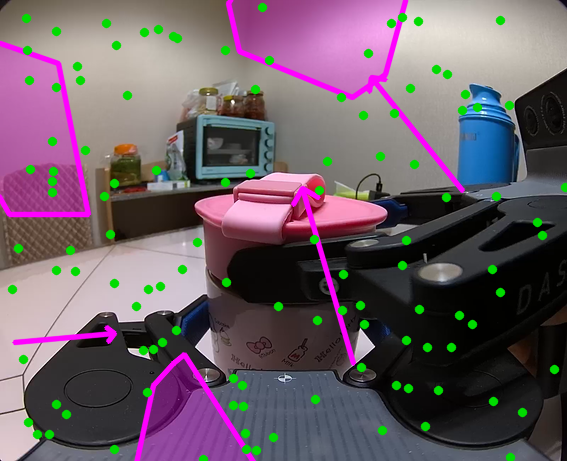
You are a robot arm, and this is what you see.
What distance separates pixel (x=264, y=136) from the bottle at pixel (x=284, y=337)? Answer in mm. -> 1263
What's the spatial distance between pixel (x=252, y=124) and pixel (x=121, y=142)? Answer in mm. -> 632
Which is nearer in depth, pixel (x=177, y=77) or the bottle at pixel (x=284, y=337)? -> bottle at pixel (x=284, y=337)
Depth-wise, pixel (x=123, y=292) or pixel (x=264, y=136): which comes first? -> pixel (x=123, y=292)
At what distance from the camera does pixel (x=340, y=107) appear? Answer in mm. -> 1031
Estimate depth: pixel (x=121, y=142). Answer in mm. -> 1004
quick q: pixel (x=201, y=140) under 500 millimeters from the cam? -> nope
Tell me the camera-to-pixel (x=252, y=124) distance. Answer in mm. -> 1184
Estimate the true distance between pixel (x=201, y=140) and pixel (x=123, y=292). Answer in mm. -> 897
